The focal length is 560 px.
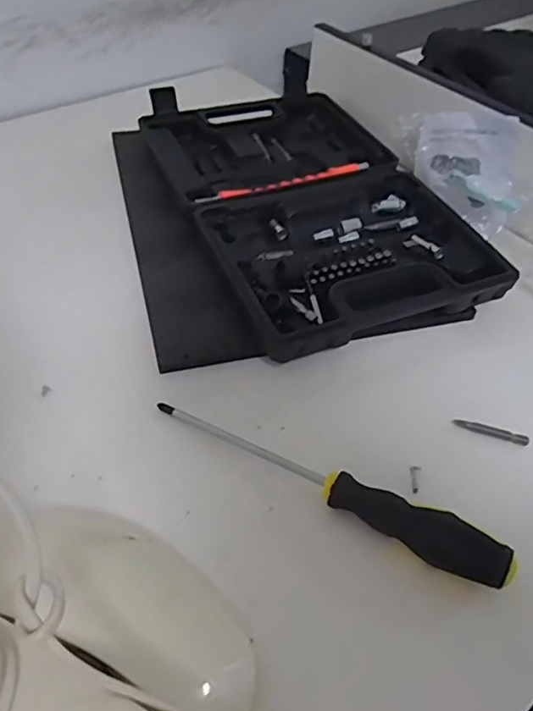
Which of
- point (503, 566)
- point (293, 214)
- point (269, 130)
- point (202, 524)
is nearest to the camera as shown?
point (503, 566)

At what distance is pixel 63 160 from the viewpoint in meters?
0.564

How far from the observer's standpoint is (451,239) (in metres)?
0.464

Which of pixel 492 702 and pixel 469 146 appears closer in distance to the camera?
pixel 492 702

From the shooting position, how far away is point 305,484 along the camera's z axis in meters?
0.333

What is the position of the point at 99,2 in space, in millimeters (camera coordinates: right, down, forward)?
(-182, -385, 619)

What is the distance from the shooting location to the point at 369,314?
15.48 inches

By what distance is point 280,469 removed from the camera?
340 millimetres

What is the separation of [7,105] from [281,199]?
345 mm

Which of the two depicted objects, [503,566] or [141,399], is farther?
[141,399]

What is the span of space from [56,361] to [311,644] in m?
0.247

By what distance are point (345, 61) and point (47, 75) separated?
12.58 inches

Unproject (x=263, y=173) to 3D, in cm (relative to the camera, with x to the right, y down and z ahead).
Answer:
(-0.3, -17.5, 54.1)

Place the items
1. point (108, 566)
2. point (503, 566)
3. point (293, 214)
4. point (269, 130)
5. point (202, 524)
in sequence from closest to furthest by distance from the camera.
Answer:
point (108, 566)
point (503, 566)
point (202, 524)
point (293, 214)
point (269, 130)

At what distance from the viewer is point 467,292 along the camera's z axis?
0.411 m

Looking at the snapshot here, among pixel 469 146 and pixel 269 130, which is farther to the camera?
pixel 269 130

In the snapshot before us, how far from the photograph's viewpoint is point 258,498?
33.2 centimetres

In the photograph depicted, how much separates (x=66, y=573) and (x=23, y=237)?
33.4cm

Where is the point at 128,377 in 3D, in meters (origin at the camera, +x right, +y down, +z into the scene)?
(-0.094, 0.015, 0.384)

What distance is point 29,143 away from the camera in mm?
584

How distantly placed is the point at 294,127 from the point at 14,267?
32.1 centimetres

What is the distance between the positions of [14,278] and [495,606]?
40.7 cm

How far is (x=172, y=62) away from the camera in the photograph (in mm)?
691
